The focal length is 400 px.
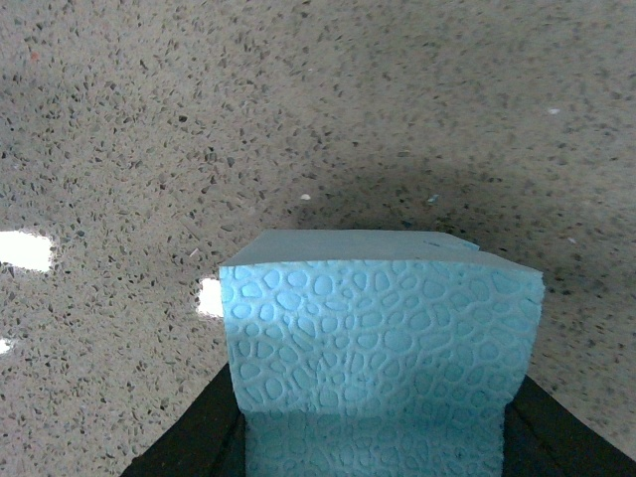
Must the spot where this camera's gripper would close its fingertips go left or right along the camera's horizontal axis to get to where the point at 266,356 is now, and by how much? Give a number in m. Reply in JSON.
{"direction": "left", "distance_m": 0.017}

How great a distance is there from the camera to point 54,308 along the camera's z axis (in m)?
0.151

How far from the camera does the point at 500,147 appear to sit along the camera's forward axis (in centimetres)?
13.1

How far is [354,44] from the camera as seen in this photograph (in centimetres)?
13.2

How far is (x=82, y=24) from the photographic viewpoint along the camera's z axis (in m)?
0.140

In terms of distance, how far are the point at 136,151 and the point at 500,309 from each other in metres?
0.131

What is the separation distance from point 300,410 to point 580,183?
118mm

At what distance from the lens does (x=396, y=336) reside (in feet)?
0.221

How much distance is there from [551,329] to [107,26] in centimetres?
18.8

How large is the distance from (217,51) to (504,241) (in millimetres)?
118

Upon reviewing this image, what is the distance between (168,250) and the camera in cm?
14.5

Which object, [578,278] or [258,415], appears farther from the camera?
[578,278]

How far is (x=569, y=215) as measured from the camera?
13.1cm

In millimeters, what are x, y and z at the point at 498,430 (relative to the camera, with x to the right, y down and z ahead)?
(33, 35, 73)

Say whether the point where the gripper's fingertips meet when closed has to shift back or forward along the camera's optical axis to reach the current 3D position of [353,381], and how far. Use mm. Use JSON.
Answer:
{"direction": "back", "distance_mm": 32}

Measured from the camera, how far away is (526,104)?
129 millimetres

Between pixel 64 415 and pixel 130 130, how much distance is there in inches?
4.53

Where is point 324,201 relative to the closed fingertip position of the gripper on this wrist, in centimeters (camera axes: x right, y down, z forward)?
(-0.6, -3.7, 3.7)

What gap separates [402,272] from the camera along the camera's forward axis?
6.5cm

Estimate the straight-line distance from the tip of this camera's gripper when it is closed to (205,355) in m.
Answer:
0.071

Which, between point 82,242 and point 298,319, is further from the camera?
point 82,242

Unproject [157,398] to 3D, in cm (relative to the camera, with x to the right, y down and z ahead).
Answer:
(-6.2, 6.0, 15.1)

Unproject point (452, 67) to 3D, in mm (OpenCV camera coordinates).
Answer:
(44, -58, 130)

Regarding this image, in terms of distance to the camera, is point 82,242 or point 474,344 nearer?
point 474,344

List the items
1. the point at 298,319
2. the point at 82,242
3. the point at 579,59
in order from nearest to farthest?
the point at 298,319, the point at 579,59, the point at 82,242

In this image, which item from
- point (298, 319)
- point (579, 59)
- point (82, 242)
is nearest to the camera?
point (298, 319)

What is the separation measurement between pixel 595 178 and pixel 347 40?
0.308ft
